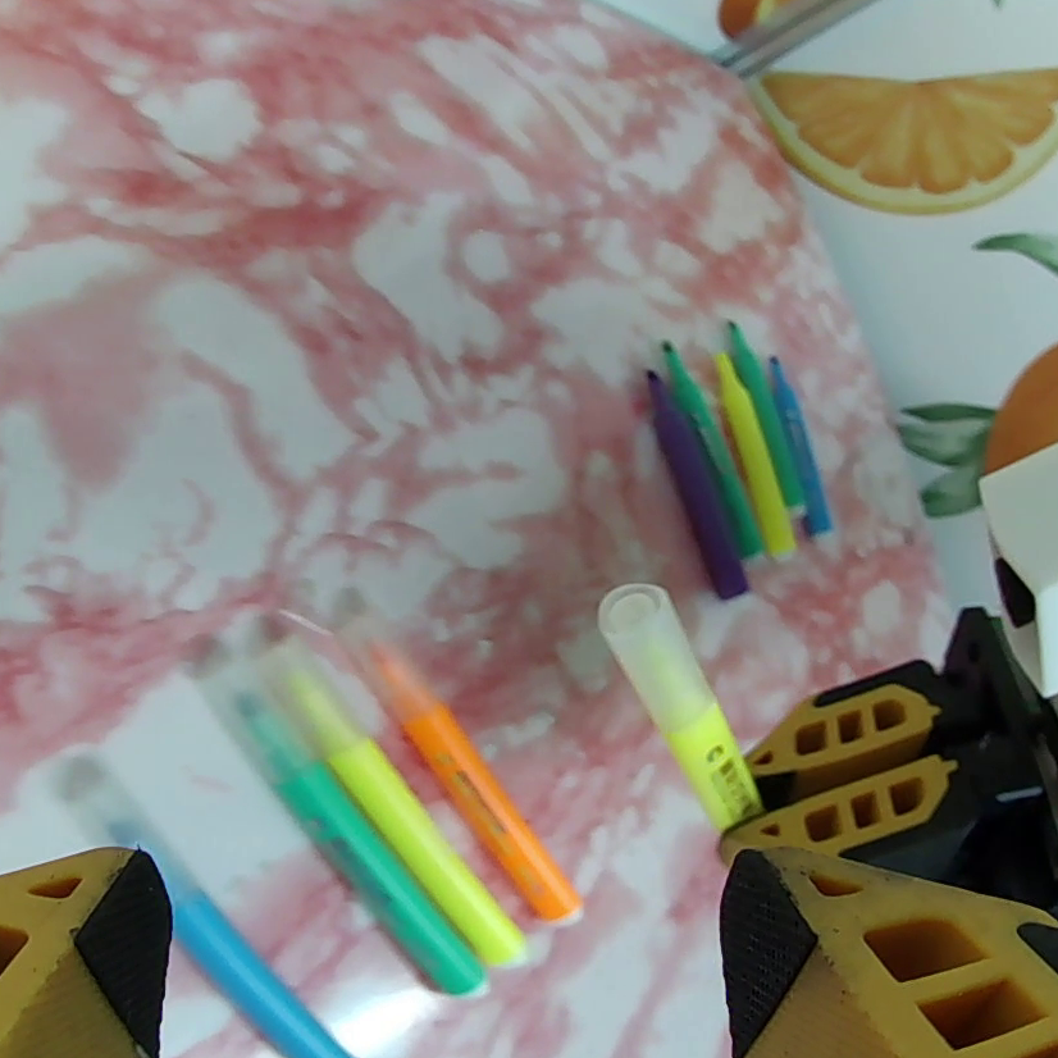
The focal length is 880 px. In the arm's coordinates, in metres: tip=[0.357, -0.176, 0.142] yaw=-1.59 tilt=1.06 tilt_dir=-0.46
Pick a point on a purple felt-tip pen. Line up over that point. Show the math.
Purple felt-tip pen: pixel (682, 447)
Going straight down, the gripper lands at: (62, 839)
Error right in the image ≈ 0.263 m
Error up in the image ≈ 0.182 m
Image right, in the arm's axes = (cos(yaw), sin(yaw)) = (cos(-1.59), sin(-1.59)) = (-0.019, -1.000)
Image up, in the arm's axes = (-sin(yaw), cos(yaw)) = (1.000, -0.019)
Move = error right × image right + error up × image up = 0.263 × (-0.019, -1.000) + 0.182 × (1.000, -0.019) = (0.177, -0.266) m
New position = tip + move = (0.357, -0.176) + (0.177, -0.266) = (0.534, -0.442) m
Length of the move = √(0.177² + (-0.266)²) = 0.320 m
Lined up to begin with (within 0.02 m)? 0.320 ≥ 0.02, so no
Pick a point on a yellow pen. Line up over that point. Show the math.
Yellow pen: pixel (300, 688)
Going straight down, the gripper lands at: (62, 839)
Error right in the image ≈ 0.067 m
Error up in the image ≈ 0.050 m
Image right, in the arm's axes = (cos(yaw), sin(yaw)) = (cos(-1.59), sin(-1.59)) = (-0.019, -1.000)
Image up, in the arm's axes = (-sin(yaw), cos(yaw)) = (1.000, -0.019)
Move = error right × image right + error up × image up = 0.067 × (-0.019, -1.000) + 0.050 × (1.000, -0.019) = (0.049, -0.068) m
New position = tip + move = (0.357, -0.176) + (0.049, -0.068) = (0.406, -0.244) m
Length of the move = √(0.049² + (-0.068)²) = 0.084 m
Lined up to begin with (within 0.02 m)? 0.084 ≥ 0.02, so no
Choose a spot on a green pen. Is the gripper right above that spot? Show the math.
Green pen: pixel (687, 392)
Going straight down, the gripper lands at: (62, 839)
Error right in the image ≈ 0.274 m
Error up in the image ≈ 0.216 m
Image right, in the arm's axes = (cos(yaw), sin(yaw)) = (cos(-1.59), sin(-1.59)) = (-0.019, -1.000)
Image up, in the arm's axes = (-sin(yaw), cos(yaw)) = (1.000, -0.019)
Move = error right × image right + error up × image up = 0.274 × (-0.019, -1.000) + 0.216 × (1.000, -0.019) = (0.211, -0.278) m
New position = tip + move = (0.357, -0.176) + (0.211, -0.278) = (0.568, -0.454) m
Length of the move = √(0.211² + (-0.278)²) = 0.349 m
Lined up (within 0.02 m)? 0.349 ≥ 0.02, so no
